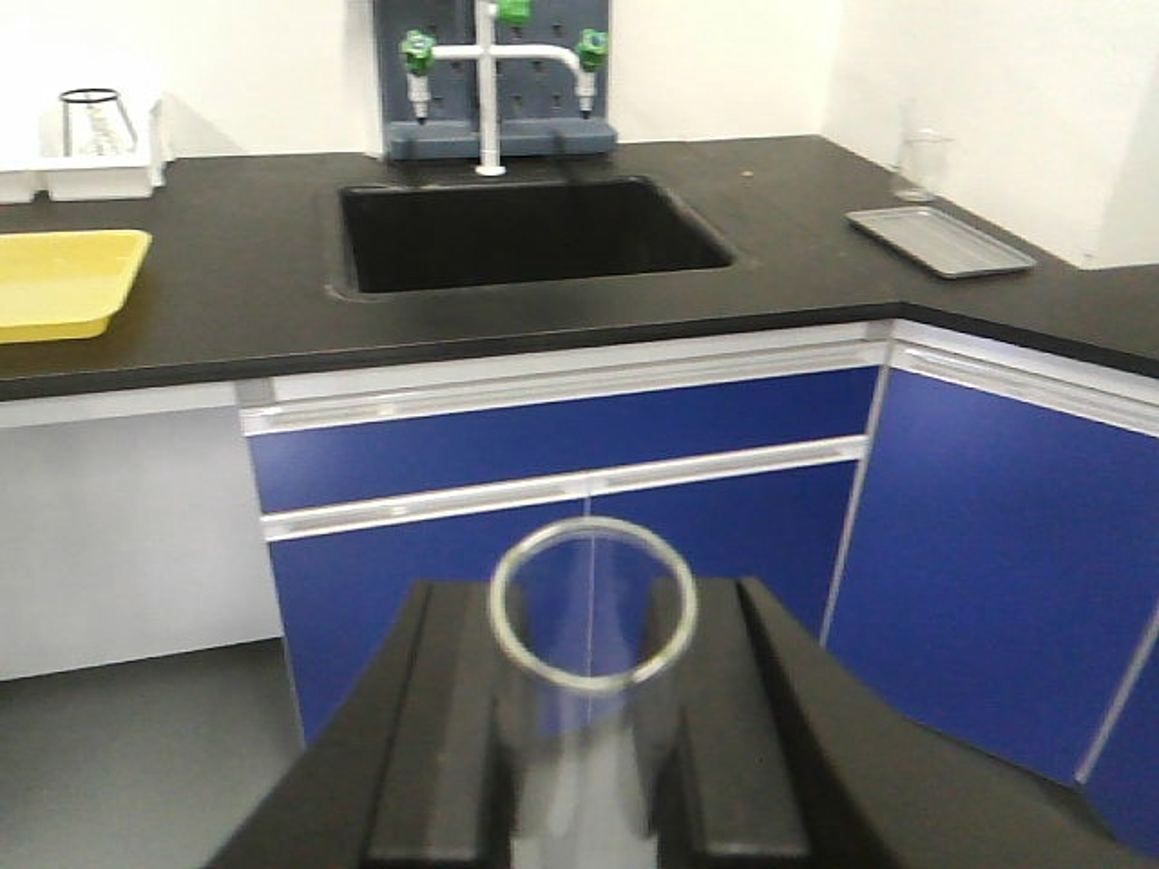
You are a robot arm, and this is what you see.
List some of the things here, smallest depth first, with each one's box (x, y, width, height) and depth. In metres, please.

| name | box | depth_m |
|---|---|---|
| clear glass | [489, 516, 208, 353] | 0.106 |
| yellow tray | [0, 230, 150, 114] | 1.054 |
| blue cabinet | [270, 501, 313, 238] | 1.118 |
| white faucet | [400, 0, 207, 177] | 1.188 |
| blue cabinet | [828, 371, 331, 409] | 1.231 |
| silver metal tray | [846, 206, 190, 73] | 1.247 |
| blue cabinet | [592, 462, 265, 170] | 1.286 |
| white dish rack | [0, 98, 172, 105] | 1.302 |
| clear glass | [60, 89, 78, 69] | 1.335 |
| clear glass | [891, 129, 62, 74] | 1.421 |
| black sink | [339, 177, 393, 120] | 1.442 |

